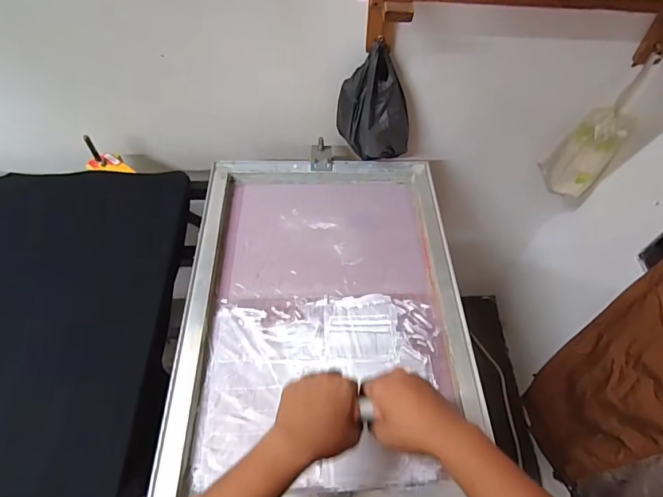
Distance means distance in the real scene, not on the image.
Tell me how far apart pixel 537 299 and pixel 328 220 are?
2.858 ft

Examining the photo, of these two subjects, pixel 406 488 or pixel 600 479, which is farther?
pixel 600 479

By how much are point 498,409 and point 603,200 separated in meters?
0.666

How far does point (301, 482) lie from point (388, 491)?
118mm

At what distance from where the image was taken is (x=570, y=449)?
1074 mm

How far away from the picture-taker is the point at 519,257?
4.708 ft

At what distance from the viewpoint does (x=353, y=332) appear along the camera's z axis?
0.714 m

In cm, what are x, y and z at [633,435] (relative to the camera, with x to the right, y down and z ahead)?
(63.9, 39.6, 86.6)

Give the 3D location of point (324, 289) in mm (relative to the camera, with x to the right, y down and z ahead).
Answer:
(-11, 73, 762)

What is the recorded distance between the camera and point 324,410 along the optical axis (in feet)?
1.542

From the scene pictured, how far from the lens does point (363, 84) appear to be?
83.3 cm

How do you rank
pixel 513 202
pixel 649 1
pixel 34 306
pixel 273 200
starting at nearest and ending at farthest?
pixel 649 1 < pixel 34 306 < pixel 273 200 < pixel 513 202

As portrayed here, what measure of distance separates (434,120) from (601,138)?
458 millimetres

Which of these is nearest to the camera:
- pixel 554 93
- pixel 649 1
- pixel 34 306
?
pixel 649 1

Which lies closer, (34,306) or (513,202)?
(34,306)

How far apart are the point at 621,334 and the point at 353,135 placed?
2.426 feet

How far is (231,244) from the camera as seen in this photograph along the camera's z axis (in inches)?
32.47

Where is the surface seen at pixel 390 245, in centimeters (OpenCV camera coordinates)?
(11.6, -0.5, 82.0)

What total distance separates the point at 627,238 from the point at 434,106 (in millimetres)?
612

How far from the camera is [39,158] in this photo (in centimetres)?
123.0

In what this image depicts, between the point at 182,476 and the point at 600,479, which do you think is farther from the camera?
the point at 600,479

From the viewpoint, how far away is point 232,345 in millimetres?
700

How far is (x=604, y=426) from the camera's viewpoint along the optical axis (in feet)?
3.127
